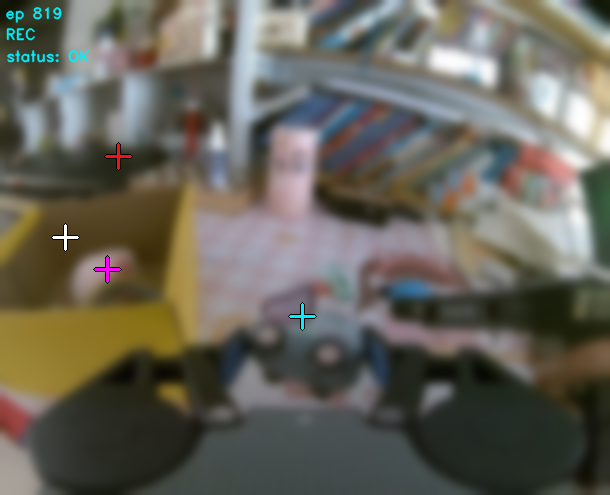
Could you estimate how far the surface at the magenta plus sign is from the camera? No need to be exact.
23 cm

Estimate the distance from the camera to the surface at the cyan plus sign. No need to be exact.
14 cm

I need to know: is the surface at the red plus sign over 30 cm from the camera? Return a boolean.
true

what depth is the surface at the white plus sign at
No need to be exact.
28 cm

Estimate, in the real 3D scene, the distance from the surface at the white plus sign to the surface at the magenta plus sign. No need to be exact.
15 cm

